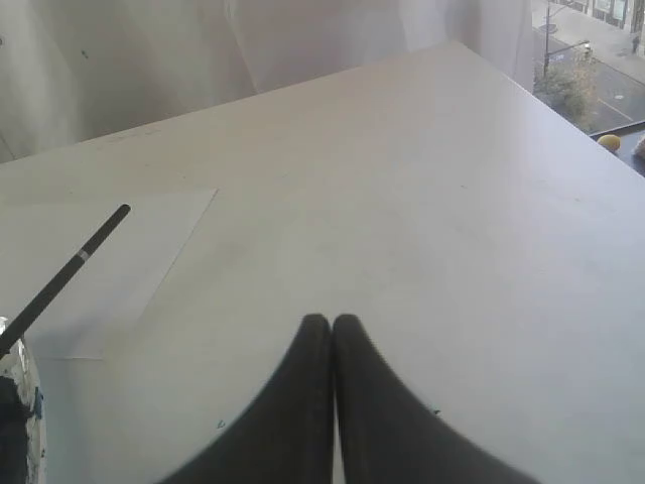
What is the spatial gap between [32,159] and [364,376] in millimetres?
738

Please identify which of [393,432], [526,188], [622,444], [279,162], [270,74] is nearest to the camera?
[393,432]

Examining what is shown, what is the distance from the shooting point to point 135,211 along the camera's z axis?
0.514 m

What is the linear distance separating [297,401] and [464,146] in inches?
16.91

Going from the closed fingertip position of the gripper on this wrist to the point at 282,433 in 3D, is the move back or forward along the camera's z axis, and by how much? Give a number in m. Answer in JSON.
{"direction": "back", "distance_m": 0.048}

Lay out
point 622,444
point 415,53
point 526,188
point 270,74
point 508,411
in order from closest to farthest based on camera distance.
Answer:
1. point 622,444
2. point 508,411
3. point 526,188
4. point 415,53
5. point 270,74

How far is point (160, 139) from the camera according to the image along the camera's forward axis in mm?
651

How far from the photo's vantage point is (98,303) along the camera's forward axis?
1.329ft

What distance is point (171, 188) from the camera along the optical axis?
0.537 metres

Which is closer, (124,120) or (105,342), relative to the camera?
(105,342)

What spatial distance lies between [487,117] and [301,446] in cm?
49.4

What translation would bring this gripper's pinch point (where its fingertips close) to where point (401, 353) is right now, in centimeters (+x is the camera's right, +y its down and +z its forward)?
(4.7, 4.7, 18.2)

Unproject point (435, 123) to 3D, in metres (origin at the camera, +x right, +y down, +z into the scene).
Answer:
(0.121, -0.103, 0.525)

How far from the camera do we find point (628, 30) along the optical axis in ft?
7.137

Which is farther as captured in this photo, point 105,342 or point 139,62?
point 139,62

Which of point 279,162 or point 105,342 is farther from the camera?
point 279,162

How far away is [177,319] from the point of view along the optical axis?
370mm

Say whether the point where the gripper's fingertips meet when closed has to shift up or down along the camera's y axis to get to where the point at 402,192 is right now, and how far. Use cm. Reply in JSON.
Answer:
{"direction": "up", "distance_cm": 5.9}

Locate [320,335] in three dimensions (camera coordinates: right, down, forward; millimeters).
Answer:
(0, 24, 105)

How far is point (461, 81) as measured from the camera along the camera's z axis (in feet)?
1.948

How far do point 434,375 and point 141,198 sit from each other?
14.75 inches

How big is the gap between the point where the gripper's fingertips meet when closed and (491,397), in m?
0.182

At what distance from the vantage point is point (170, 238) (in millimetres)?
458

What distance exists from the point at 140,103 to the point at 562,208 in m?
0.639

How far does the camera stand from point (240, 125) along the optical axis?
63.3cm

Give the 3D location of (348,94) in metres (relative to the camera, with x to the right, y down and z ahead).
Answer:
(0.034, -0.162, 0.637)
